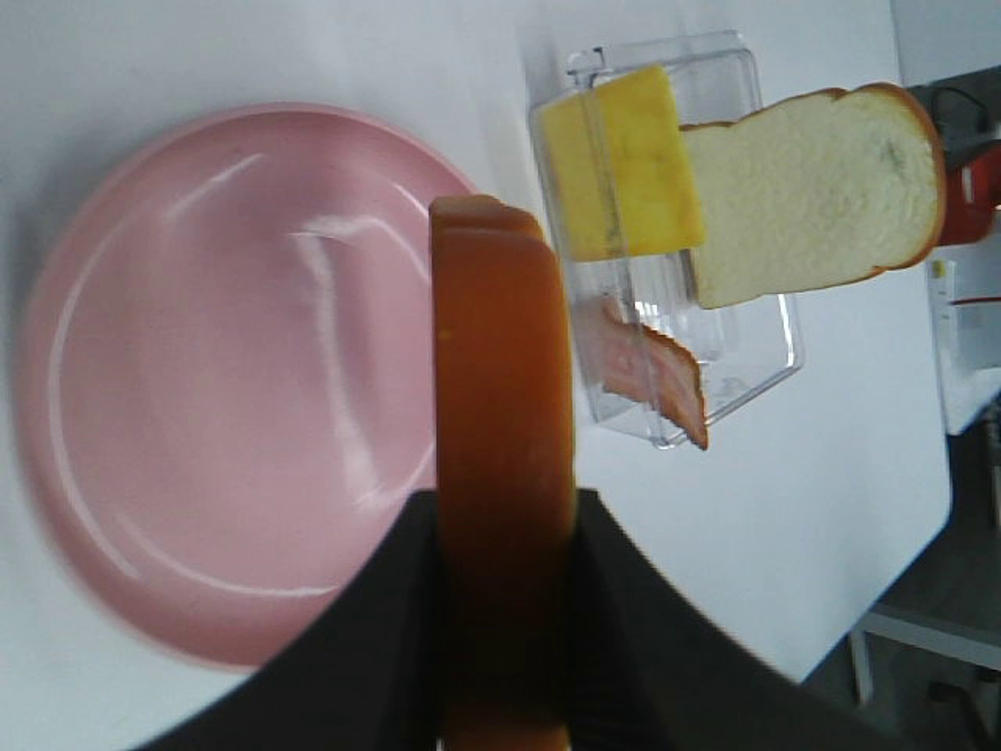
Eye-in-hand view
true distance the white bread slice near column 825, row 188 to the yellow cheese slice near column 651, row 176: 11.6 centimetres.
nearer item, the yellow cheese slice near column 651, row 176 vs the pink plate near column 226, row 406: The pink plate.
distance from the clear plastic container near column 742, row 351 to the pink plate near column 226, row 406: 32.0 centimetres.
